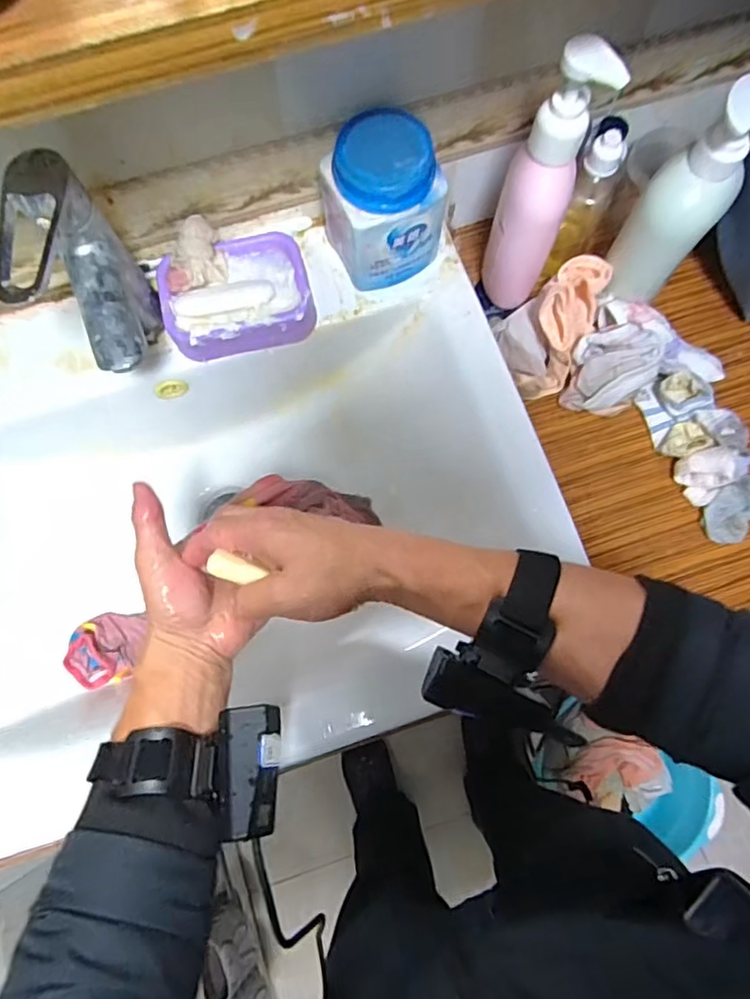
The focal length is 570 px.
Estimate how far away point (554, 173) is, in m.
0.440
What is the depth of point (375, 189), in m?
0.438
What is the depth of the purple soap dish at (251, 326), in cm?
49.6
